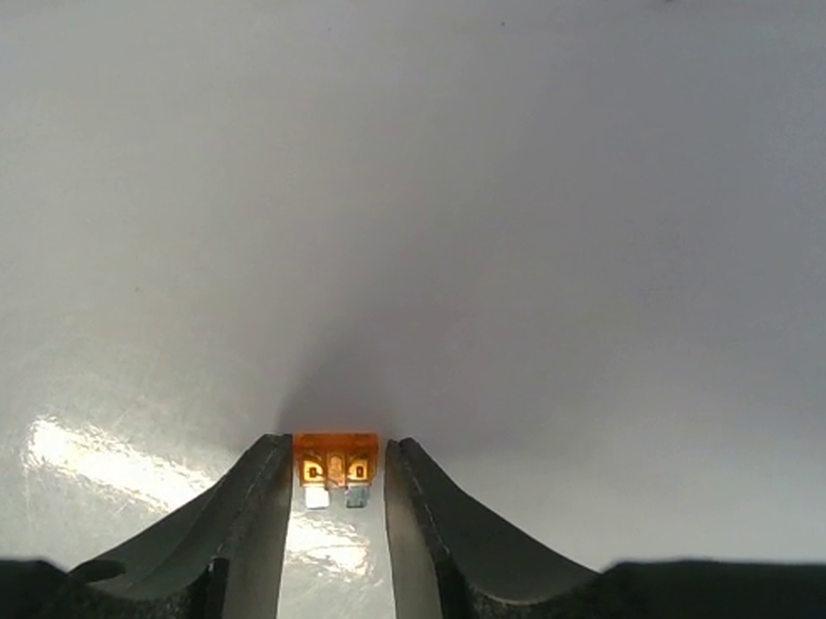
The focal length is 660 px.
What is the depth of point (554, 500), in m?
0.157
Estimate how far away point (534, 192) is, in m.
0.133
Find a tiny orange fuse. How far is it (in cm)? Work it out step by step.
Pixel: (335, 463)
Edges: (298, 471), (375, 469)
Span in pixels = sqrt((375 - 298)**2 + (471 - 469)**2) = 77 px
True span ~ 1.7 cm
Distance = focal length * true span / span in pixels = 660 * 1.7 / 77 = 14.6 cm
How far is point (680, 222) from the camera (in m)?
0.135
